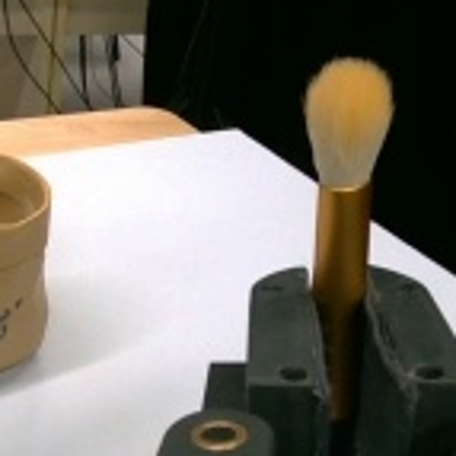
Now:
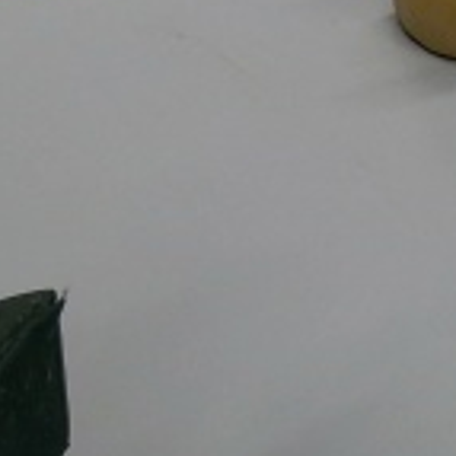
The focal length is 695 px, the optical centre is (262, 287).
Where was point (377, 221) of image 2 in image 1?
out of view
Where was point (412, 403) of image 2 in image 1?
out of view
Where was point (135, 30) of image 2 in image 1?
out of view
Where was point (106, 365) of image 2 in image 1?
out of view
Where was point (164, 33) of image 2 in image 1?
out of view
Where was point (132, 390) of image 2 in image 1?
out of view
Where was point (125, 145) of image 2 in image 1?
out of view
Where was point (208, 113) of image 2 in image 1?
out of view
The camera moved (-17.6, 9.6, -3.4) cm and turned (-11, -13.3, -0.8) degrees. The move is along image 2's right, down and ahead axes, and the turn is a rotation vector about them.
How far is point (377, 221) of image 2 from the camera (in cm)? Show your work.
In image 1: out of view, so can't triangulate
Depth by eye ≈ 25.6 cm
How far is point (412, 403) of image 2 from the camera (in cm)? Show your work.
In image 1: out of view, so can't triangulate
Depth by eye ≈ 20.3 cm
